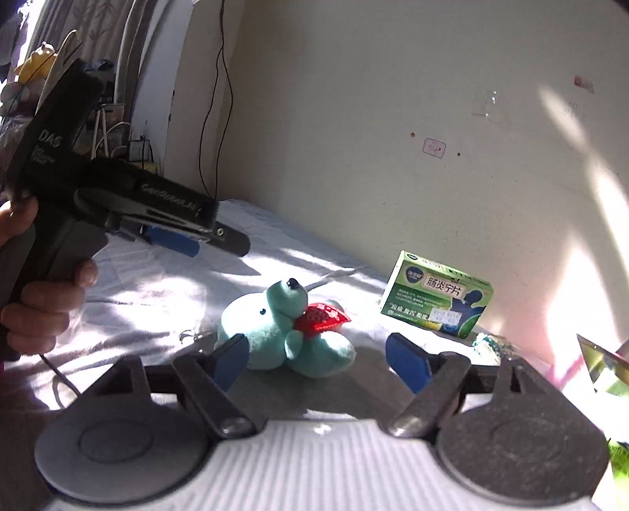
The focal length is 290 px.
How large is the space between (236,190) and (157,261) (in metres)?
0.388

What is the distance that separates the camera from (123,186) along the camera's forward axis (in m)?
0.117

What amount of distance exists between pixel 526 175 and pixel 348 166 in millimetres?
288

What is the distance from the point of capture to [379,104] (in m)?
0.407

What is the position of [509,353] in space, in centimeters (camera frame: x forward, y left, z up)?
(28.5, -22.1, -9.8)

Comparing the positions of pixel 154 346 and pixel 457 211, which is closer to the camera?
pixel 154 346

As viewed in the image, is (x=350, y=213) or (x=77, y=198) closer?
(x=77, y=198)

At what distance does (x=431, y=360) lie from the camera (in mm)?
97

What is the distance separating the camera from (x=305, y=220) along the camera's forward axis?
1.840ft

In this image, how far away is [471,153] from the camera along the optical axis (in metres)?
0.344

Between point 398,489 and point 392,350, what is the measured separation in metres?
0.089

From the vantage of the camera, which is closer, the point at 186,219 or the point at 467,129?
the point at 186,219

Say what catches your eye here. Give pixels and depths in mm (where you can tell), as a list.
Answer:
- teal plush toy (275,330)
- green medicine box (436,301): 326 mm
- cream wall (354,98): 430 mm
- red tag (320,317)

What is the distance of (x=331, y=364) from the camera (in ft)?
0.627

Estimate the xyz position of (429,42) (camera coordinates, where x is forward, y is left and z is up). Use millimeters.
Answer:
(320, -162, 346)

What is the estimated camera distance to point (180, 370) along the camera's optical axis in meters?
0.078

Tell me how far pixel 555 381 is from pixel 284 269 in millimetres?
391

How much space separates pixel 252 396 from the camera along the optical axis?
20.0cm
